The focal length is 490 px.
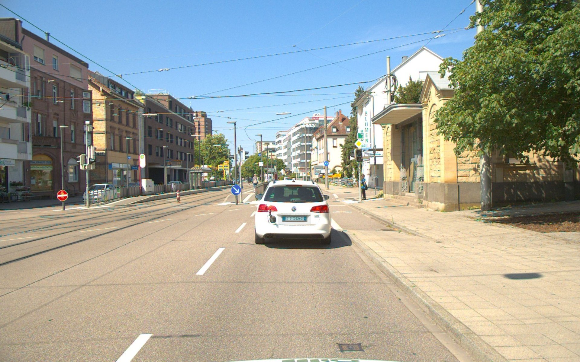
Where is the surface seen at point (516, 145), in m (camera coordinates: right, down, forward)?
(6.86, -0.97, 15.11)

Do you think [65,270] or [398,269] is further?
[65,270]

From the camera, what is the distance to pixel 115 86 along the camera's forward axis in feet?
217

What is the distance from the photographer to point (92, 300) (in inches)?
249

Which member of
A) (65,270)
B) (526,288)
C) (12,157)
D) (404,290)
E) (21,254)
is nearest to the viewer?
(526,288)

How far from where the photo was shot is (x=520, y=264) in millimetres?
7805

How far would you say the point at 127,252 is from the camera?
1054 centimetres

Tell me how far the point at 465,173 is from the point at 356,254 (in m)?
11.0

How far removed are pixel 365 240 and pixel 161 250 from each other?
15.3 feet

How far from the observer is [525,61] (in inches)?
485

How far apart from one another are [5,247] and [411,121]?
20.6m

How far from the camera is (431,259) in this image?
8675 millimetres

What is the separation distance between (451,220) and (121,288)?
11.1 metres

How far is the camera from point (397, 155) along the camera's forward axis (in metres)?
28.3

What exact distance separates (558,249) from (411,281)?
3.80 metres

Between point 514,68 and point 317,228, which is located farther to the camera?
point 514,68

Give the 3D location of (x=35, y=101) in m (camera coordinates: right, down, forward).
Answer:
(-23.65, -6.69, 44.52)

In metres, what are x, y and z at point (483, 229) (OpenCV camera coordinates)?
(4.86, 1.26, 12.56)

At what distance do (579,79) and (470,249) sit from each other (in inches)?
207

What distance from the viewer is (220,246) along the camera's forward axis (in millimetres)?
10970

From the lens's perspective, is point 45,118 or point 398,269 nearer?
point 398,269

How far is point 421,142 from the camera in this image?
21.9 m

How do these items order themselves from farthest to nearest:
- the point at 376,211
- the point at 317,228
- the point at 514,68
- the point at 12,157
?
1. the point at 12,157
2. the point at 376,211
3. the point at 514,68
4. the point at 317,228
